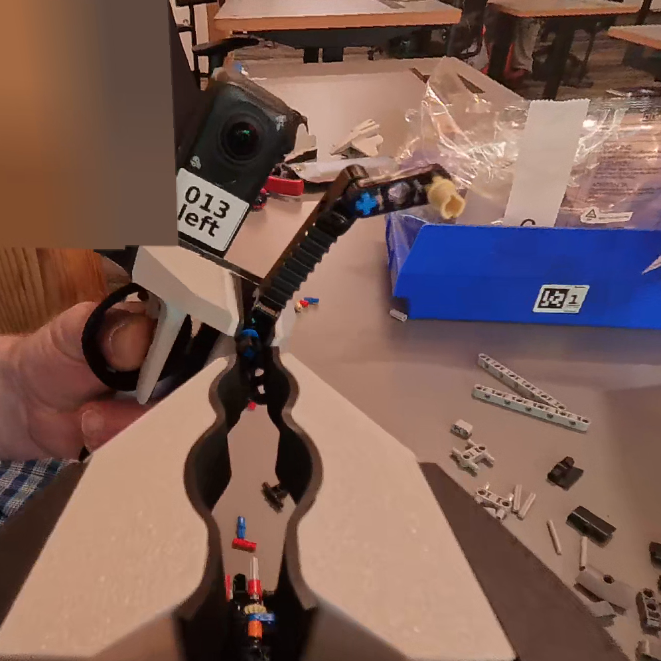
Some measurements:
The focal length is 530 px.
**What depth does the camera see the spot at (310,625) at?**
6.6 centimetres

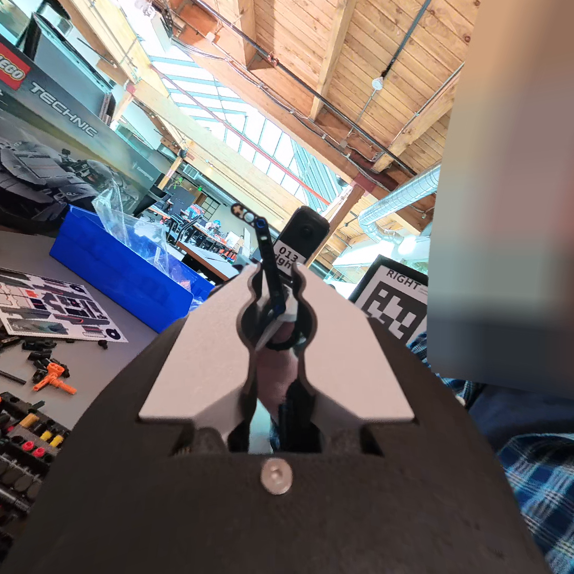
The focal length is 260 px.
**What depth does the camera see the spot at (311,12) at?**
289.3 centimetres

